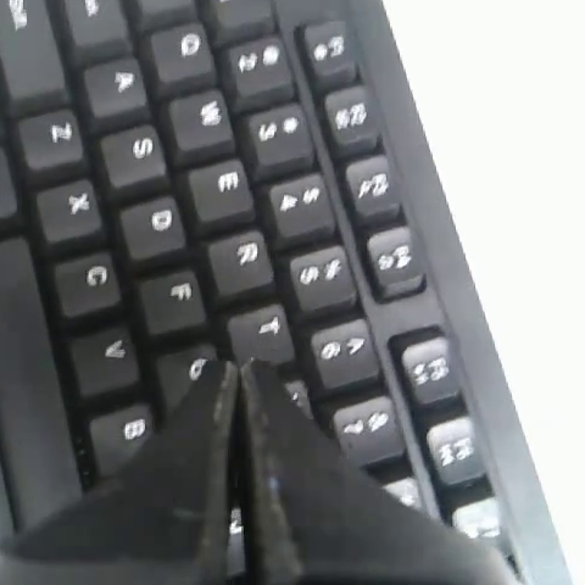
Q1. how much sideways and how much vertical for the gripper to target the keyboard near (135,191)
Reply in plain English.
A1. Needs 0.025 m left and 0.038 m up to point at the keyboard near (135,191).

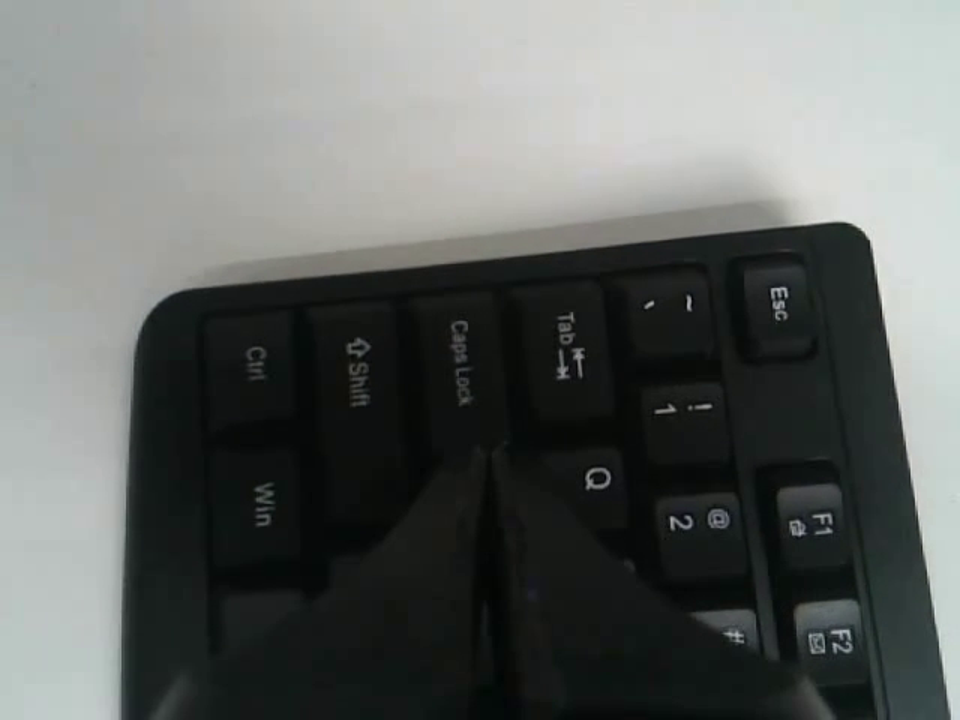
Q2. how much sideways and how much vertical for the gripper to target the keyboard near (698,383)
Reply in plain English.
A2. Needs 0.037 m right and 0.019 m up to point at the keyboard near (698,383).

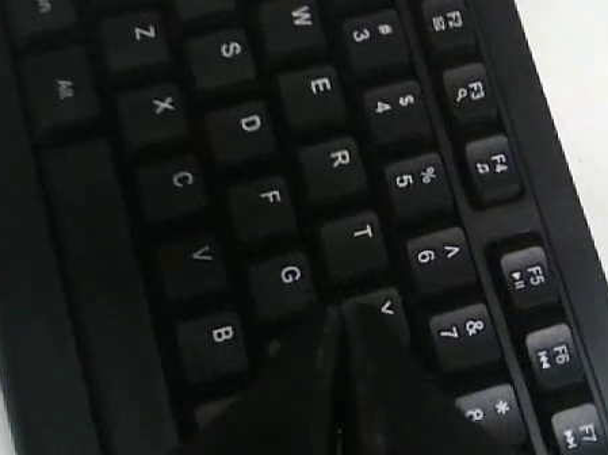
Q3. how much sideways and how much vertical for the gripper to target the keyboard near (240,115)
Reply in plain English.
A3. Needs 0.023 m left and 0.036 m up to point at the keyboard near (240,115).

